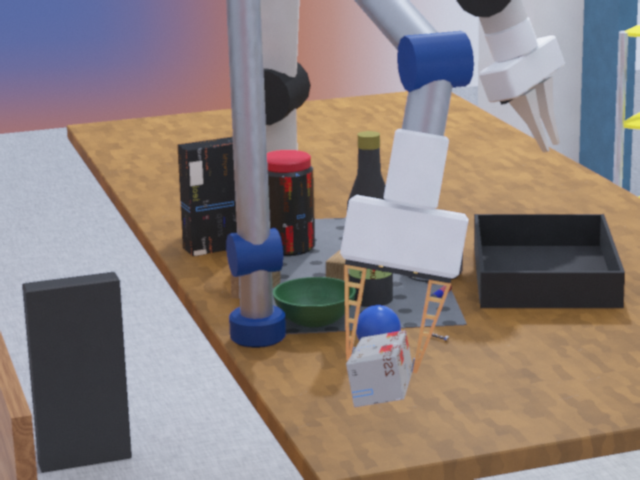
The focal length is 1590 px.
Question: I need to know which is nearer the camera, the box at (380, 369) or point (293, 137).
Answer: The box at (380, 369)

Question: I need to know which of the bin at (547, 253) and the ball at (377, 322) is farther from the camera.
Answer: The bin

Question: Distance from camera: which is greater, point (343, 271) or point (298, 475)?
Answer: Point (298, 475)

